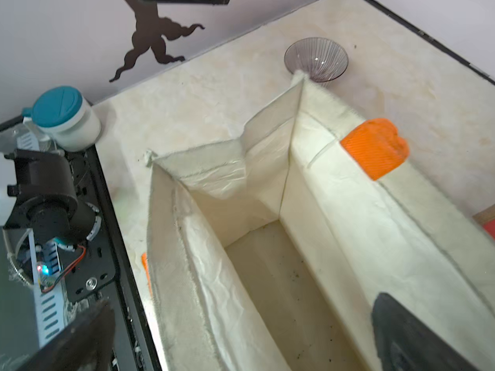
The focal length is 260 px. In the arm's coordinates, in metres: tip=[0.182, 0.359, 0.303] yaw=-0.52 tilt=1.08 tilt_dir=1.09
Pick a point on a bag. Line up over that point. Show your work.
Bag: pixel (243, 244)
Going straight down, the gripper lands at: (263, 347)
Gap right in the image ≈ -0.025 m
Gap up in the image ≈ 0.118 m
Image right, in the arm's axes = (cos(yaw), sin(yaw)) = (cos(-0.52), sin(-0.52)) = (0.868, -0.497)
Image up, in the arm's axes = (-sin(yaw), cos(yaw)) = (0.497, 0.868)
Move = gap right · image right + gap up · image up = -0.025 · (0.868, -0.497) + 0.118 · (0.497, 0.868) = (0.037, 0.115) m
New position = tip + move = (0.182, 0.359) + (0.037, 0.115) = (0.219, 0.474) m
Distance to move = √(0.037² + 0.115²) = 0.121 m
Lined up to begin with (within 0.02 m)? 0.121 ≥ 0.02, so no
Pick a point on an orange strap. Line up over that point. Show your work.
Orange strap: pixel (374, 144)
Going straight down, the gripper lands at: (263, 347)
Gap right in the image ≈ 0.090 m
Gap up in the image ≈ 0.108 m
Image right, in the arm's axes = (cos(yaw), sin(yaw)) = (cos(-0.52), sin(-0.52)) = (0.868, -0.497)
Image up, in the arm's axes = (-sin(yaw), cos(yaw)) = (0.497, 0.868)
Move = gap right · image right + gap up · image up = 0.090 · (0.868, -0.497) + 0.108 · (0.497, 0.868) = (0.132, 0.049) m
New position = tip + move = (0.182, 0.359) + (0.132, 0.049) = (0.314, 0.408) m
Distance to move = √(0.132² + 0.049²) = 0.141 m
Lined up to begin with (within 0.02 m)? 0.141 ≥ 0.02, so no
